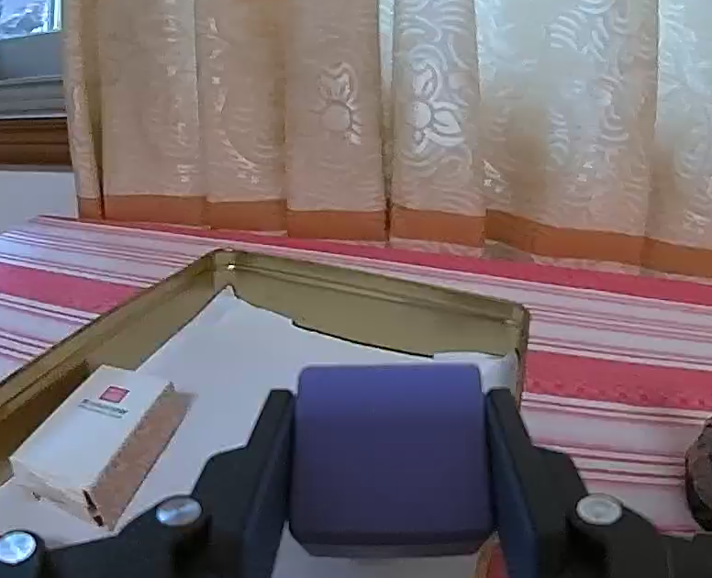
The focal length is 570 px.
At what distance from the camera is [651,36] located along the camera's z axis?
1.270 feet

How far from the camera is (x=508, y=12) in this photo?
0.436 meters

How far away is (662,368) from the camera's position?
1.104 ft

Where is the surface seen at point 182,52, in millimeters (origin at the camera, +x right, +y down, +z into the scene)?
(-161, -212, 461)

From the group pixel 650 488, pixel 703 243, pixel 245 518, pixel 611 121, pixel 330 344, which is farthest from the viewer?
pixel 703 243

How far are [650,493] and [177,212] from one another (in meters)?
0.483

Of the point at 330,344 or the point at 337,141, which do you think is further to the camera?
the point at 337,141

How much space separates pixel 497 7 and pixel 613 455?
382mm

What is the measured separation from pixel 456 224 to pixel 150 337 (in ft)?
0.987

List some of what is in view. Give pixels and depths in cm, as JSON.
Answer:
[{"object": "white box", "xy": [98, 439], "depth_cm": 20.4}, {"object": "purple block", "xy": [389, 458], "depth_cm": 10.3}, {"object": "red striped tablecloth", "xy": [635, 371], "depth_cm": 33.2}]

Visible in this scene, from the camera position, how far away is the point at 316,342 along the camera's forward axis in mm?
336

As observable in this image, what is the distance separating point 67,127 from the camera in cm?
52.0

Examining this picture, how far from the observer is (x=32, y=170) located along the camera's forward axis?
1.981 feet

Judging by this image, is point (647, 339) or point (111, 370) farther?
point (647, 339)

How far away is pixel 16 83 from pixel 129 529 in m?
0.761

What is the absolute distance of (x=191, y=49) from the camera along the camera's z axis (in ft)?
1.507

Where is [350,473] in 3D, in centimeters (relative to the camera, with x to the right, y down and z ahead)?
(-0.1, 3.5, 10.2)

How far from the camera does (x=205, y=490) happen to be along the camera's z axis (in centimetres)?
8.6
